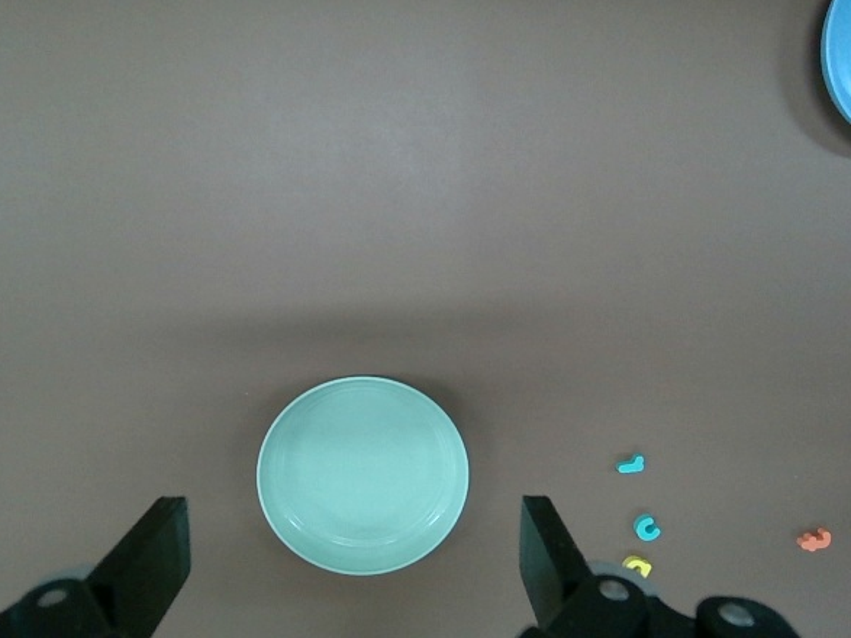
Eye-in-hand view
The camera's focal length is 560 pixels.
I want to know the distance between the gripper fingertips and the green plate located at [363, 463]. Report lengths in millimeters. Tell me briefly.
That's about 395 mm.
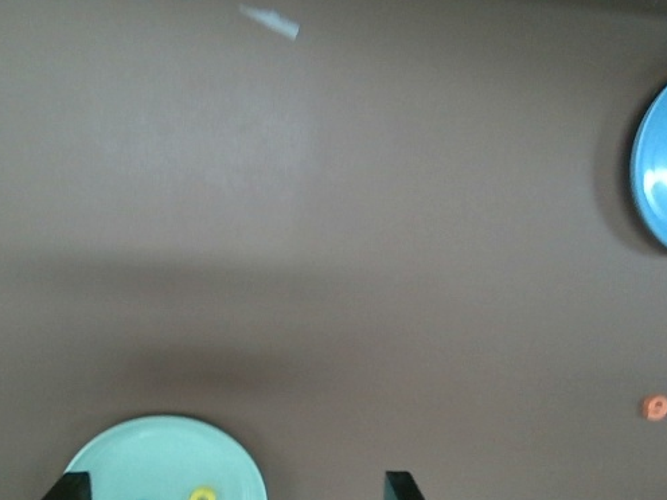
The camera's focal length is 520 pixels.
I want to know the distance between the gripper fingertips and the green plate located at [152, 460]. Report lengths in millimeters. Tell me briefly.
That's about 369 mm.
